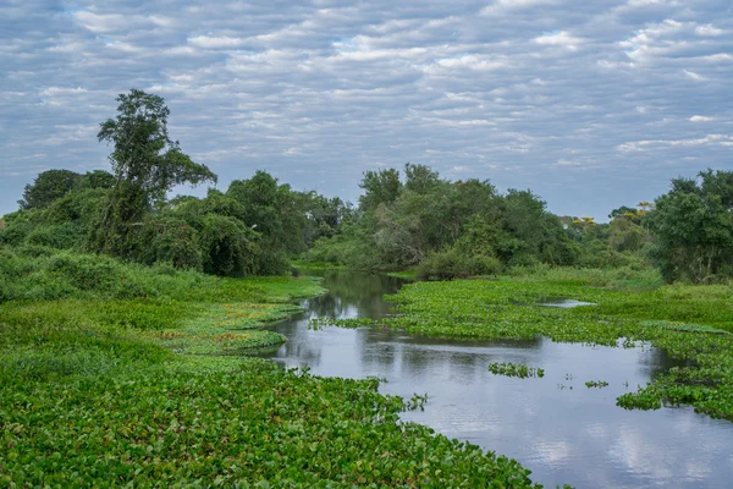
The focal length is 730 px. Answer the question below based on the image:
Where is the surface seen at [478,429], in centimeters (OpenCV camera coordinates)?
(207, 343, 1347)

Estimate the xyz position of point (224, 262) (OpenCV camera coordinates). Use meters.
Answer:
(-9.25, 1.15, 47.31)

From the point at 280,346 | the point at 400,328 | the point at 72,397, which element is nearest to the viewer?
the point at 72,397

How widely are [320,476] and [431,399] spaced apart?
6359mm

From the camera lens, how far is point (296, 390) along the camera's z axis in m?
14.7

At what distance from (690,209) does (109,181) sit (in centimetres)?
4420

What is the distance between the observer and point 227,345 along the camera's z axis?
21.7 metres

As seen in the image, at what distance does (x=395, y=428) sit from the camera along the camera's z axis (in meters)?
12.4

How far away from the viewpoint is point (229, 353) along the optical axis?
811 inches

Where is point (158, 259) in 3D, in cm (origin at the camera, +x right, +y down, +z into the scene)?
(-1153, 85, 4028)

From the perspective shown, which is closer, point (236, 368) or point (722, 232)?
point (236, 368)

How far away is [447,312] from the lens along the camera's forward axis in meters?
31.8

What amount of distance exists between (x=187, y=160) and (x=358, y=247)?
3391 centimetres

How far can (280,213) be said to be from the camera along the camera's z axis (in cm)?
5706

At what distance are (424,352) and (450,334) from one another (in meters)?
3.94

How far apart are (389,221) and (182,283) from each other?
3887cm

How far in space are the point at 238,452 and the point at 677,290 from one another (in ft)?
98.9

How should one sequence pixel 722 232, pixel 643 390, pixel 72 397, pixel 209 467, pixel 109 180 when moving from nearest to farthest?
pixel 209 467
pixel 72 397
pixel 643 390
pixel 722 232
pixel 109 180

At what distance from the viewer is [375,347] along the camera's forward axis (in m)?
22.6

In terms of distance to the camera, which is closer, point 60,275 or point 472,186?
point 60,275

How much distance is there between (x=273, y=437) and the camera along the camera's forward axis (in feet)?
36.3

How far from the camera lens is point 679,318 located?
2828 centimetres
